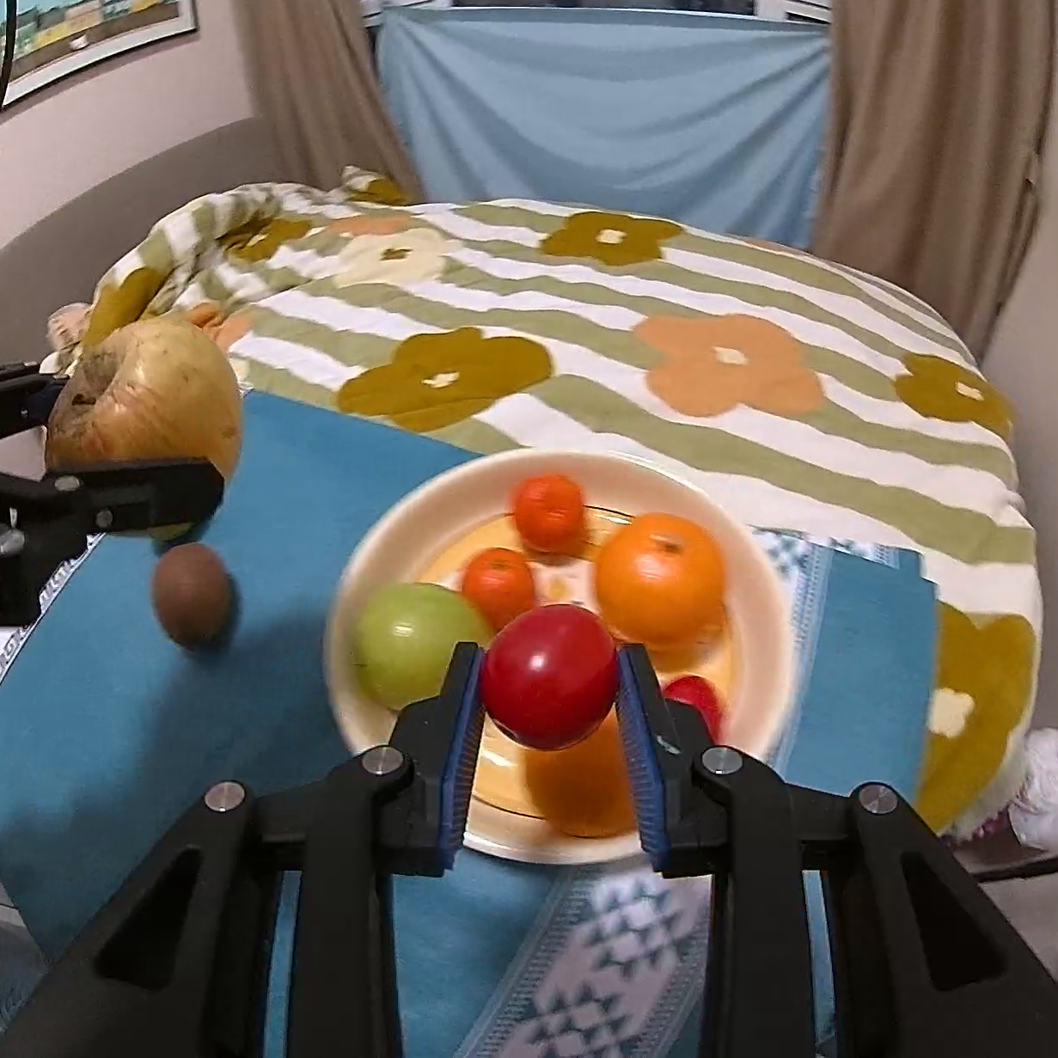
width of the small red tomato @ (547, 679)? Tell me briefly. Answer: Close to 0.030 m.
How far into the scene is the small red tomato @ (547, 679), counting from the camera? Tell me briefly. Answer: Depth: 0.101 m.
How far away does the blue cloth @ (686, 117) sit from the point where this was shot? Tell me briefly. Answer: Roughly 1.016 m.
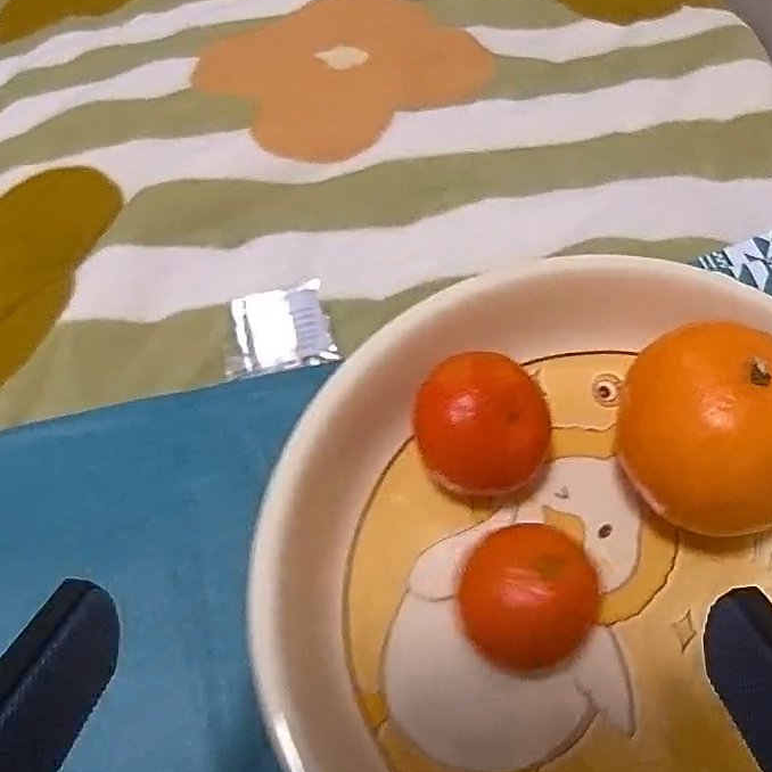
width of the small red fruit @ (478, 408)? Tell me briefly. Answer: Close to 0.036 m.
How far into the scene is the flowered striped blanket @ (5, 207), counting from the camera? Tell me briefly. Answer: Depth: 0.527 m.
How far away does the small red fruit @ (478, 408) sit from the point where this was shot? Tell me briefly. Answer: Roughly 0.177 m.
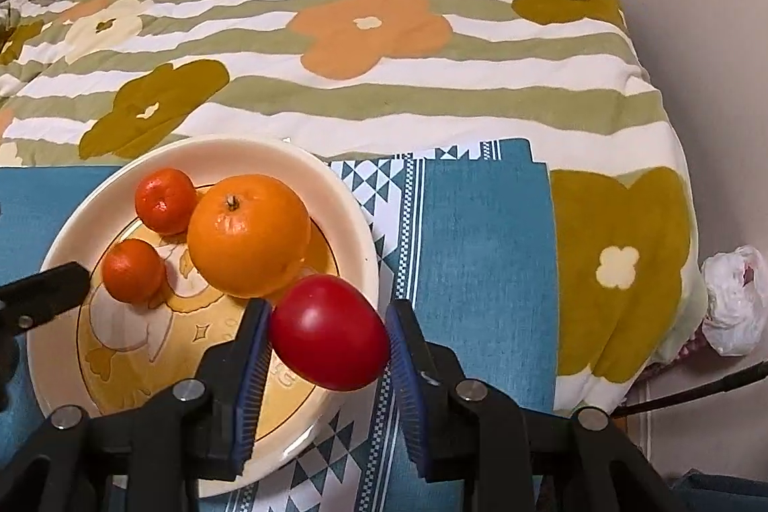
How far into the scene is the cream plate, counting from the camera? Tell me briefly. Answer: Depth: 0.199 m.
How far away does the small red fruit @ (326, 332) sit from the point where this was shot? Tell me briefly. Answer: Roughly 0.103 m.
